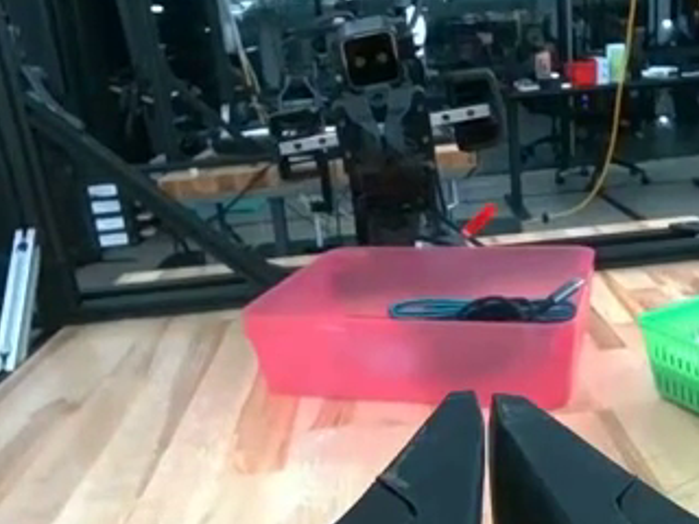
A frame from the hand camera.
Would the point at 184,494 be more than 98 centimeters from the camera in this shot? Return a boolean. false
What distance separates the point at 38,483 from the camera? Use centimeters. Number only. 48.1
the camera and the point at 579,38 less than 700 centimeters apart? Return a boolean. true
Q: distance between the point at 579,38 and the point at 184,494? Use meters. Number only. 3.979
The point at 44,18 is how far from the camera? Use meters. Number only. 2.270
